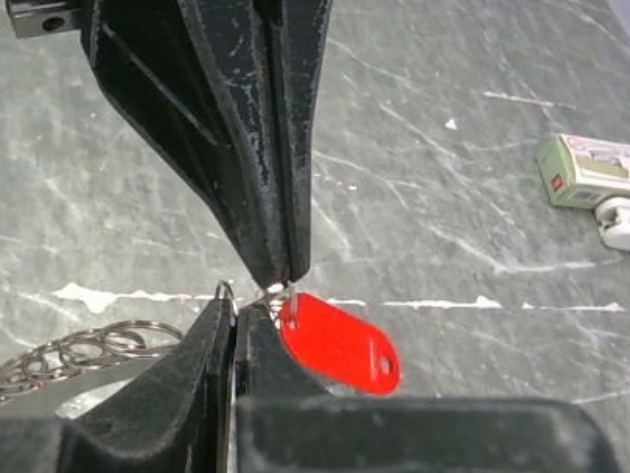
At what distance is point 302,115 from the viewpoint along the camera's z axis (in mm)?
145

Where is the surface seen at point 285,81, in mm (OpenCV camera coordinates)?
(-7, -35, 139)

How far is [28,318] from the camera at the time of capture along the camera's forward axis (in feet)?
1.196

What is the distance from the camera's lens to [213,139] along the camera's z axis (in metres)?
0.151

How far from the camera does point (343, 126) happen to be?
529 mm

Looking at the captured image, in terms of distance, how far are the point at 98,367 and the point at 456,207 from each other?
0.411 m

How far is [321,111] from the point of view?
1.739ft

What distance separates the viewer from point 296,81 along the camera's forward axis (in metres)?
0.140

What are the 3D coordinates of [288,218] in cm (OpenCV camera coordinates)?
(-0.7, -0.4, 15.5)

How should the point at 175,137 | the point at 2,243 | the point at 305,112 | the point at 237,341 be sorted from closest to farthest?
1. the point at 237,341
2. the point at 305,112
3. the point at 175,137
4. the point at 2,243

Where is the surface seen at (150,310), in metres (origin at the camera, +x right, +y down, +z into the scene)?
(-0.108, 0.048, 0.392)

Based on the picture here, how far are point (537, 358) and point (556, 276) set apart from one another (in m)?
0.082

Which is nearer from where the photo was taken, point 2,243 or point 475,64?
point 2,243

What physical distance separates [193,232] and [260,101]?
1.000 feet

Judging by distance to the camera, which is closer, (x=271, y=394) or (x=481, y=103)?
(x=271, y=394)

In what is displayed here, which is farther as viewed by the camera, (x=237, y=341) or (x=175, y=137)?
(x=175, y=137)

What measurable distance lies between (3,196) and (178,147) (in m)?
0.289

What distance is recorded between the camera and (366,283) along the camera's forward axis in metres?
0.456

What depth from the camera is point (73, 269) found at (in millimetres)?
389

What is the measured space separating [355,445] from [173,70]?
0.136m

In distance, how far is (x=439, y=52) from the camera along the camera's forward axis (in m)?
0.622

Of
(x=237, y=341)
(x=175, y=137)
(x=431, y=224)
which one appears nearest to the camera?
(x=237, y=341)

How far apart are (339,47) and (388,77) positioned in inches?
2.10
